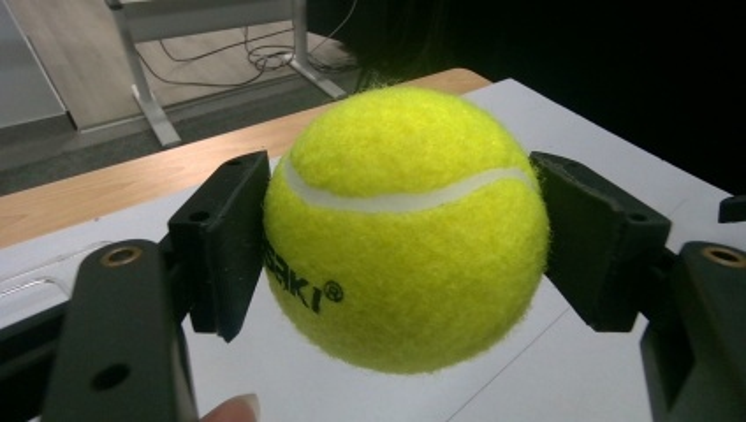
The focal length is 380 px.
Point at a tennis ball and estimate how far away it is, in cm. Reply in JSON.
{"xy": [407, 224], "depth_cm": 7.6}
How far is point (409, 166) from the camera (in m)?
0.078
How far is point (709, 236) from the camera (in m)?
0.405
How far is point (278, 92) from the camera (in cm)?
190.8
